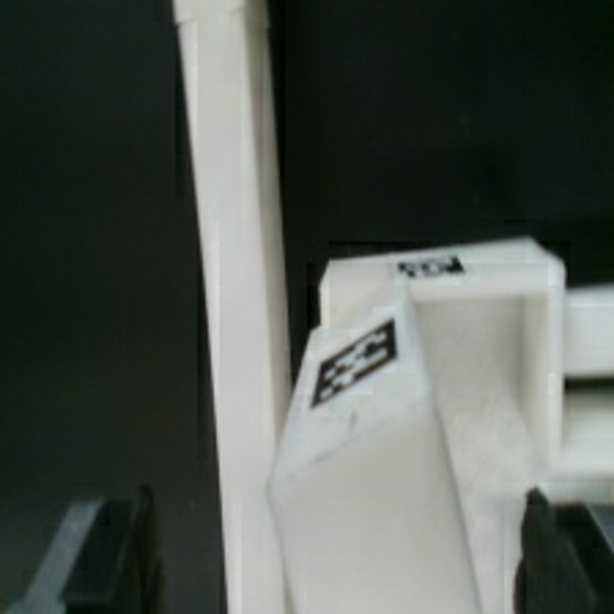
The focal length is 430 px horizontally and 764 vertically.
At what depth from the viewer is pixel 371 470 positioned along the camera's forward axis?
69 mm

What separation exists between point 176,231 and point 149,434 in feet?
0.16

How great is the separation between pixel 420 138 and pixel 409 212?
15mm

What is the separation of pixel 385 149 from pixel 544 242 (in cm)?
5.7

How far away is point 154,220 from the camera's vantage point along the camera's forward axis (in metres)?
0.17

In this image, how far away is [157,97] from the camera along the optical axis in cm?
16.3

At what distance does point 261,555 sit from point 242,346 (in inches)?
1.59

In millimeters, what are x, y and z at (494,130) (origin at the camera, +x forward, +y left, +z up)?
(147, -62, 33)

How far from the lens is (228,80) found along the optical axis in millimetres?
127

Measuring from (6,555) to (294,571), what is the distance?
188 mm

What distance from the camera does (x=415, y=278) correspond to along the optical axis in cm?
13.2

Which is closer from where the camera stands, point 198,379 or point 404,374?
point 404,374

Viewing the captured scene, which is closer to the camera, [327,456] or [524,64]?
[327,456]

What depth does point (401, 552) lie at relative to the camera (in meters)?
0.07

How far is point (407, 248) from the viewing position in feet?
0.51

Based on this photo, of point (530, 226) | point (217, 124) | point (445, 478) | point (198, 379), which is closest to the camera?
point (445, 478)

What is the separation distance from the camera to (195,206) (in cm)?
16.6

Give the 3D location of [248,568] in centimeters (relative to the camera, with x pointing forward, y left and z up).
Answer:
(14.5, 2.1, -5.0)

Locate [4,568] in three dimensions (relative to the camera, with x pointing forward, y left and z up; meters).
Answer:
(0.198, 0.141, -0.069)

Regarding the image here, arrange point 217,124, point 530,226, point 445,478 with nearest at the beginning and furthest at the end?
point 445,478 < point 217,124 < point 530,226

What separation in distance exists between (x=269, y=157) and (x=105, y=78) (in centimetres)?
7.0

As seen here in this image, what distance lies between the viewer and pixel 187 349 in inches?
6.81
